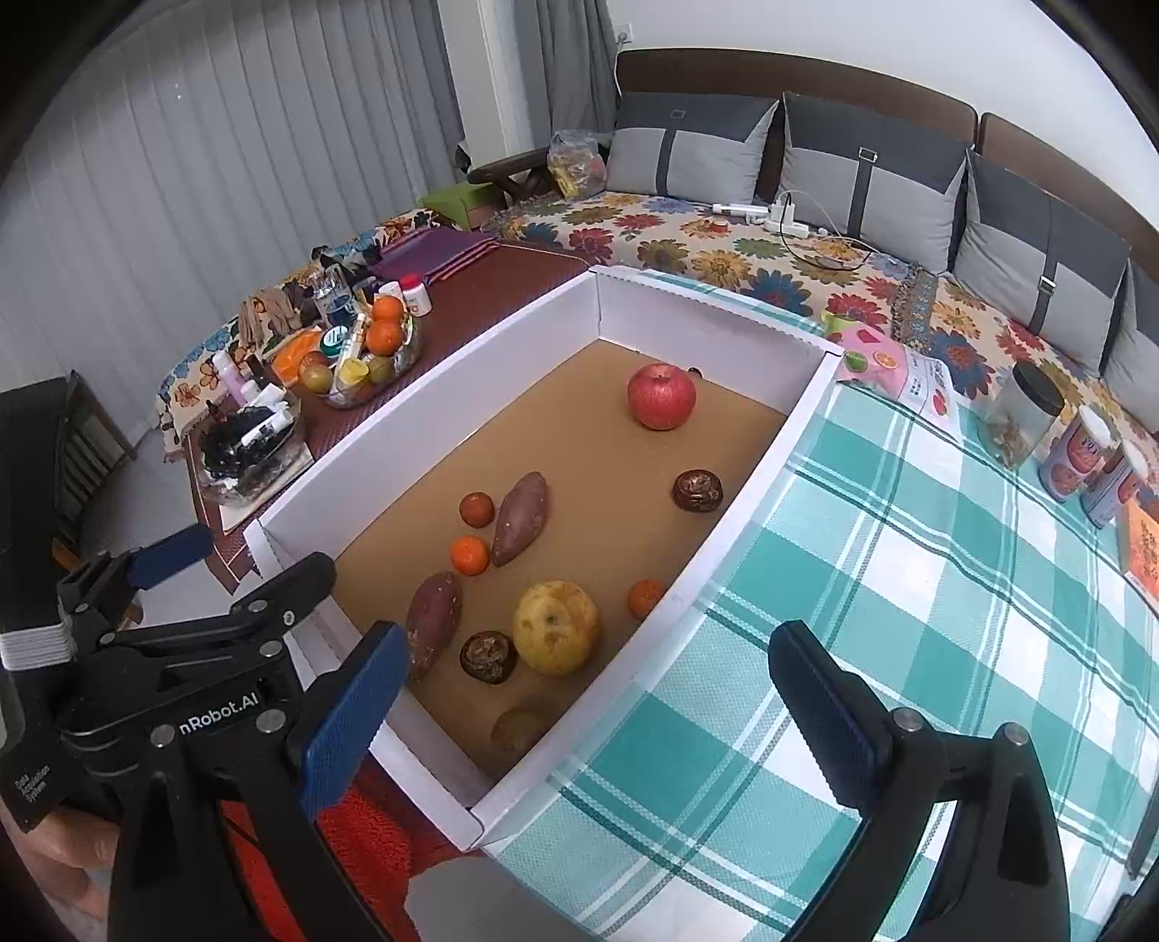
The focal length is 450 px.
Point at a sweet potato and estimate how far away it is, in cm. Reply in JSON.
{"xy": [521, 518], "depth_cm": 36.8}
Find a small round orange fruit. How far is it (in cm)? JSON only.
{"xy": [469, 551], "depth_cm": 36.3}
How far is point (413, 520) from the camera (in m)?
0.414
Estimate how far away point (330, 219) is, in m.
2.013
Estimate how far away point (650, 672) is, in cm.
31.2
